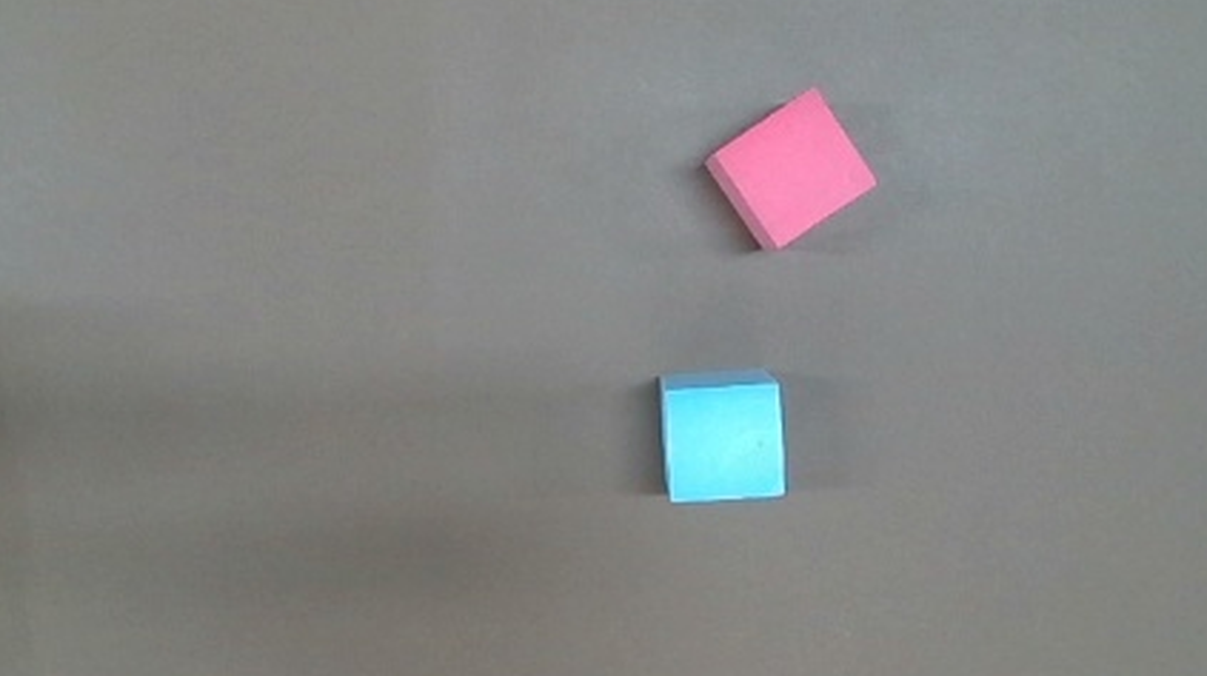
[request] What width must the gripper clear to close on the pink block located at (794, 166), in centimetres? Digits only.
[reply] 6.5
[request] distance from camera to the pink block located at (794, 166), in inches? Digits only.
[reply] 21.8
